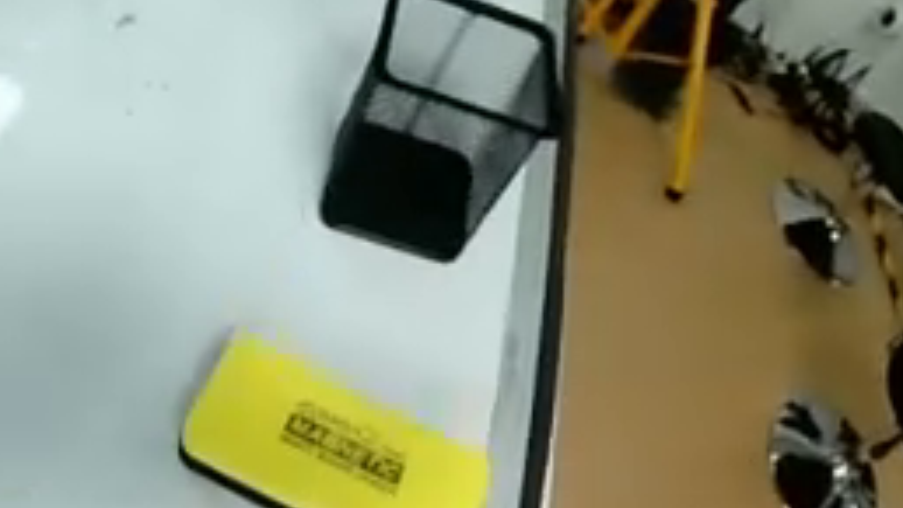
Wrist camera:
the holder real width (mm) = 74
the holder overall length (mm) = 122
viewer distance to the eraser (mm) = 250
measured distance the eraser at (x=337, y=457) to the holder at (x=442, y=117) (mm) = 134
